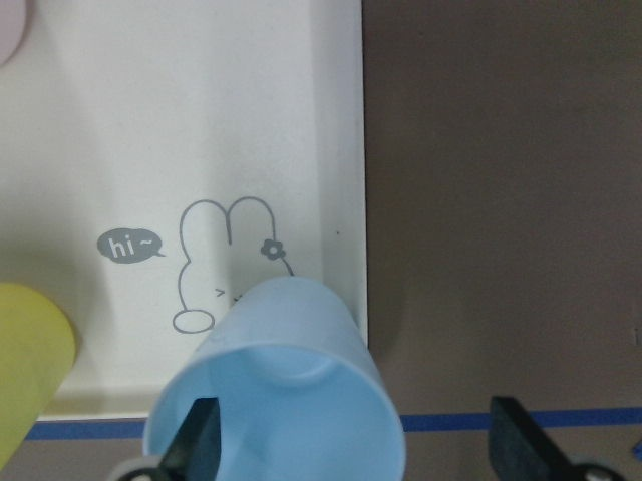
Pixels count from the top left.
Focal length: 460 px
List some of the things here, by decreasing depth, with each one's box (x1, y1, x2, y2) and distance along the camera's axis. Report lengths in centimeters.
1. blue tape: [26, 408, 642, 441], 23.2 cm
2. light blue plastic cup: [143, 277, 405, 481], 21.7 cm
3. white tray: [0, 0, 366, 419], 19.4 cm
4. yellow plastic cup: [0, 284, 75, 469], 19.2 cm

